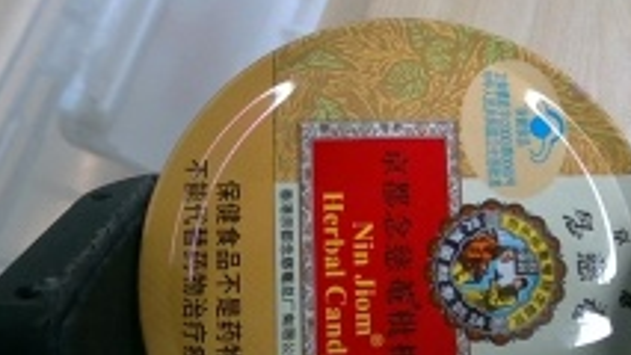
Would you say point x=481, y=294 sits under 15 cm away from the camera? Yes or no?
Yes
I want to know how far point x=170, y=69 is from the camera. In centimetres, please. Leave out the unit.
22.1
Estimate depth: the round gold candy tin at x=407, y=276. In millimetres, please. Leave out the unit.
79
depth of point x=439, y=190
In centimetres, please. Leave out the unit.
8.0
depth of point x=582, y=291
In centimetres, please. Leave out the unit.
7.8
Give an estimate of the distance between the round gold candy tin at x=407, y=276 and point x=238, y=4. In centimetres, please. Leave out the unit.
16.9
